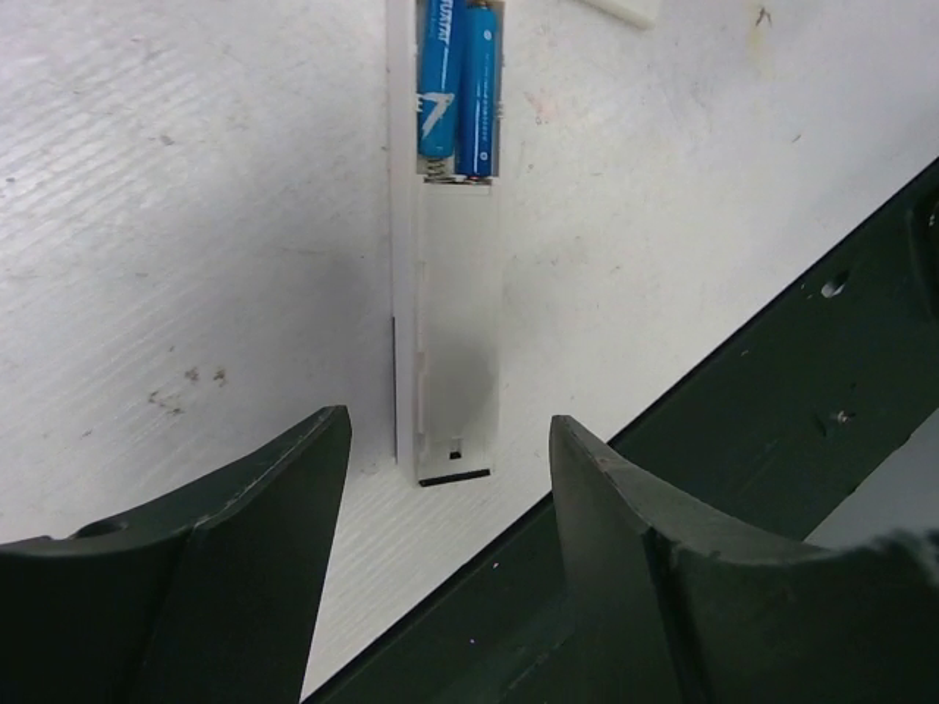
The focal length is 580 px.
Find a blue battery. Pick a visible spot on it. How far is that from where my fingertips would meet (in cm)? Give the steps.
Where the fingertips would meet: pixel (446, 425), depth ≈ 14.9 cm
Blue battery: pixel (445, 33), depth ≈ 14.8 cm
Forward = object depth - fingertip depth = 14.8 - 14.9 = -0.1 cm
Right of the fingertips ≈ 0.0 cm
Down from the fingertips ≈ -10.1 cm
Straight-line distance = √(forward² + right² + down²) = √((-0.1)² + 0.0² + (-10.1)²) = 10.1 cm
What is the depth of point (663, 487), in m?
0.095
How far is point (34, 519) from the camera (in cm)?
15.9
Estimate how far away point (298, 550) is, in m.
0.110
